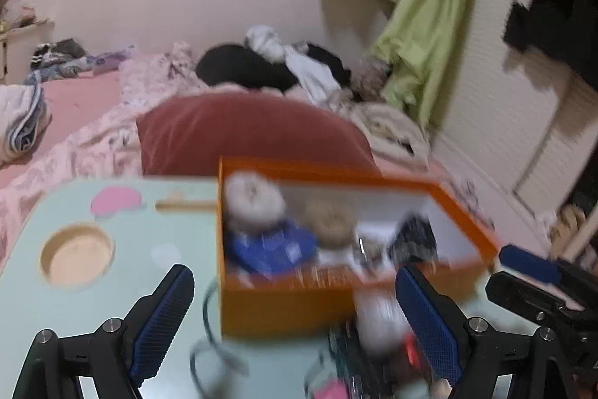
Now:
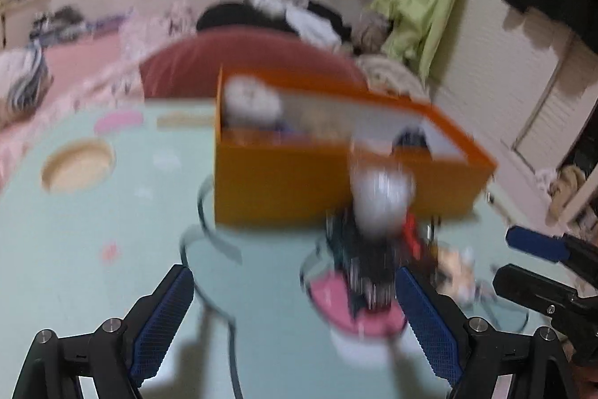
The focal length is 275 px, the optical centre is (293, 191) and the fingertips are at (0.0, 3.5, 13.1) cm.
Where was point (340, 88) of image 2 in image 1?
[344, 173]
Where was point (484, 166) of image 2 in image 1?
[487, 251]
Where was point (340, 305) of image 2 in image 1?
out of view
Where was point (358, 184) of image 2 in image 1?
[362, 307]
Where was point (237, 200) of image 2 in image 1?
[242, 321]
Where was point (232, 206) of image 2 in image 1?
[237, 326]
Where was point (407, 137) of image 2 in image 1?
[411, 224]
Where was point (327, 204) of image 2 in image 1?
[330, 315]
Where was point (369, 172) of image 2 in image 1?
[373, 297]
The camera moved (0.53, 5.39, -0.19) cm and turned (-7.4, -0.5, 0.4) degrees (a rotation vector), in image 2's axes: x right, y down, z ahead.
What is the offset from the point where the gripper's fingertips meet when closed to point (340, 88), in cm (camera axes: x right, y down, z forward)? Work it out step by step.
Same point in image 1: (344, 173)
Lens distortion: too large to triangulate
Depth ~ 25.9 cm
Right of the camera ~ 4.7 cm
Down from the camera ~ -10.4 cm
From the fingertips = (right, down, depth) - fingertips = (4.7, -10.4, 25.9) - (0.0, 3.5, 13.1) = (4.7, -13.9, 12.8) cm
Between the fingers? no
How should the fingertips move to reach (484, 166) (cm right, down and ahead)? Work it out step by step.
Same point in image 1: (487, 251)
Lens distortion: too large to triangulate
Depth ~ 19.1 cm
Right of the camera ~ 16.1 cm
Down from the camera ~ -2.2 cm
From the fingertips = (right, down, depth) - fingertips = (16.1, -2.2, 19.1) - (0.0, 3.5, 13.1) = (16.1, -5.7, 6.0) cm
Between the fingers? no
